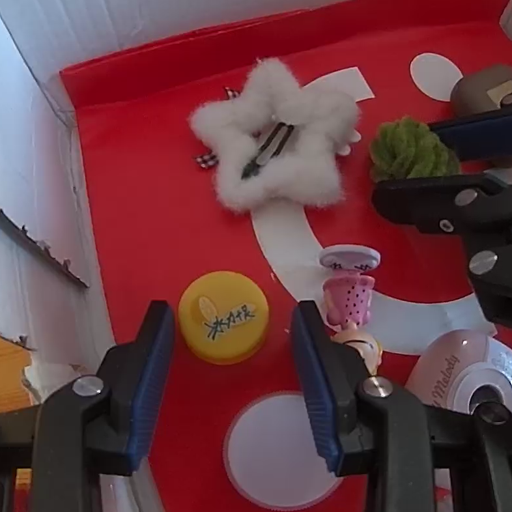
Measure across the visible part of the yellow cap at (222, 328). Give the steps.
Physical size ≈ 2.9 cm
Endpoints: (220, 363), (227, 271)
Size in pixels = √((227 - 220)² + (363 - 271)²) = 92 px
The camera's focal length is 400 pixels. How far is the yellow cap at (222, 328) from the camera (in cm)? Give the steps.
Distance = focal length · physical size / size in pixels = 400 · 2.9 / 92 = 12.6 cm
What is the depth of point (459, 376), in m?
0.097
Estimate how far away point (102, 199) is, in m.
0.159
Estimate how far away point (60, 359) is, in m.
0.103
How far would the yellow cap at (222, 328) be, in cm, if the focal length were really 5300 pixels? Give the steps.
Distance = focal length · physical size / size in pixels = 5300 · 2.9 / 92 = 167.1 cm
